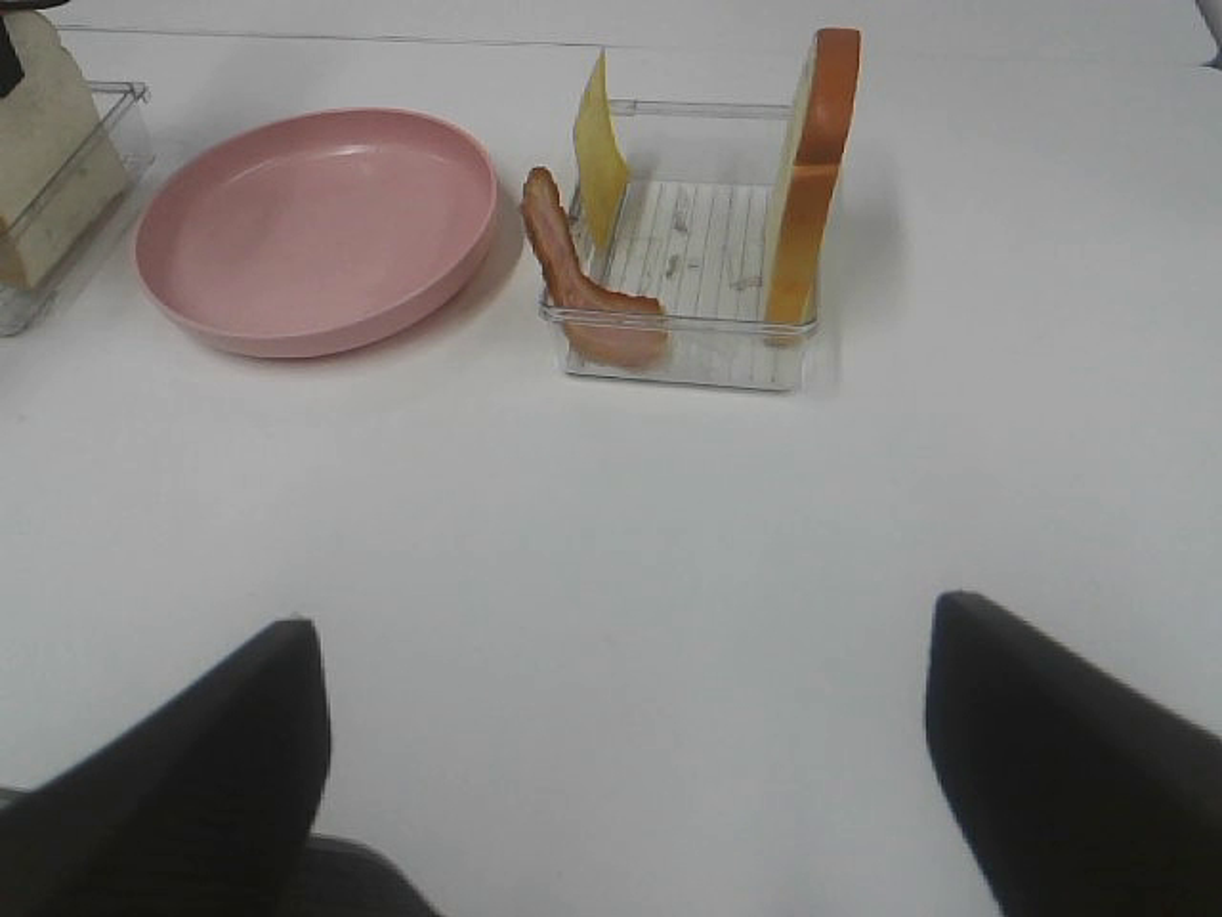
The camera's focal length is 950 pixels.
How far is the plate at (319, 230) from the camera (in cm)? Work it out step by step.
Physical span ~ 19.9 cm
Opposite edges: (141, 278), (495, 190)
Span in pixels = sqrt((495 - 141)**2 + (278 - 190)**2) = 365 px
Depth = focal length * physical span / span in pixels = 950 * 19.9 / 365 = 51.8 cm
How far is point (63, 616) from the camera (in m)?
0.414
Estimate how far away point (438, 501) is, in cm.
44.3
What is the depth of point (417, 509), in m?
0.440
